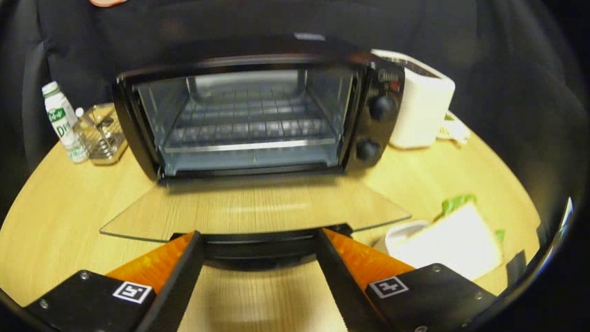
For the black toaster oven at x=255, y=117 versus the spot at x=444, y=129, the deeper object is the spot at x=444, y=129.
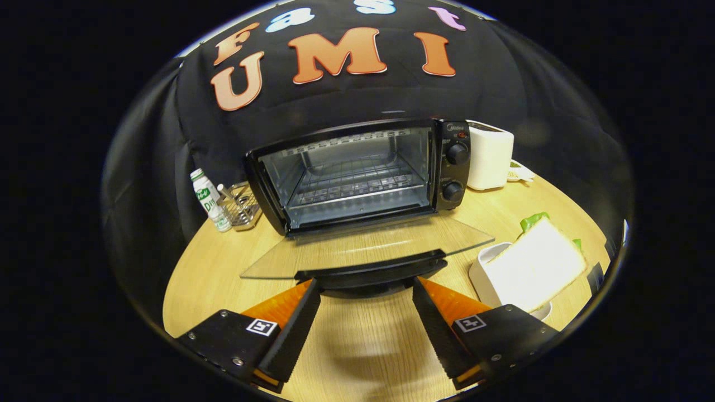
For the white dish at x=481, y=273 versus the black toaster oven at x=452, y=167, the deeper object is the black toaster oven.
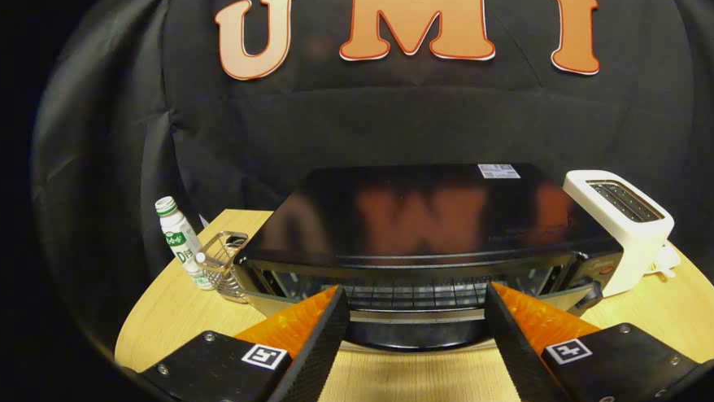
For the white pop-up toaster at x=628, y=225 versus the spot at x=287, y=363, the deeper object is the white pop-up toaster at x=628, y=225.
